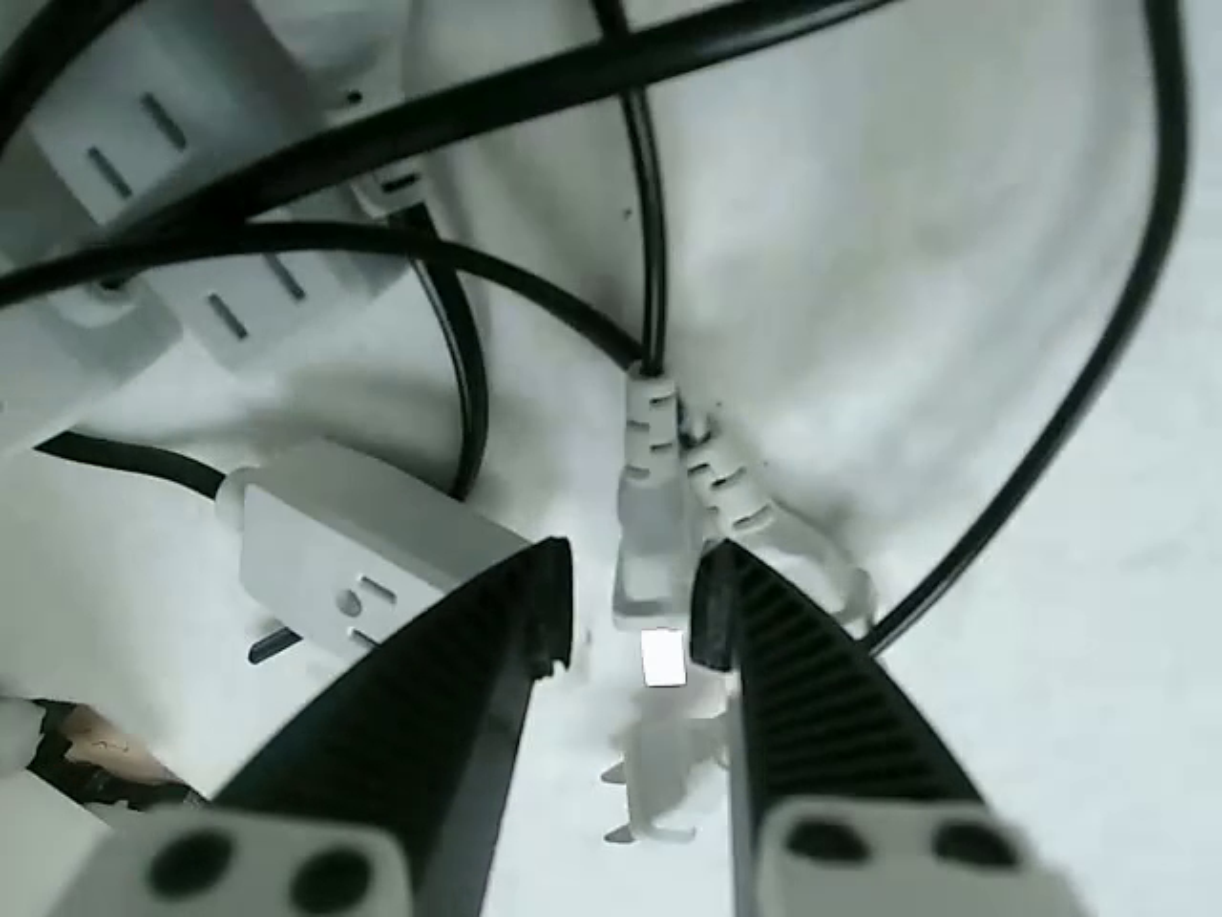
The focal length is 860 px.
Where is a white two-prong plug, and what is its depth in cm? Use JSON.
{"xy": [648, 526], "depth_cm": 13.0}
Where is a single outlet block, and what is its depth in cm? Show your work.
Pixel: (356, 553)
Edges: (303, 638), (400, 471)
Size in pixels = sqrt((400 - 303)^2 + (638 - 471)^2) = 193 px
True size ≈ 3.3 cm
Depth = focal length * true size / size in pixels = 860 * 3.3 / 193 = 14.7 cm
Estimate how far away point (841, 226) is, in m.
0.12
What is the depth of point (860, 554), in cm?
14.6
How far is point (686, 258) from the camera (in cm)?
12.4
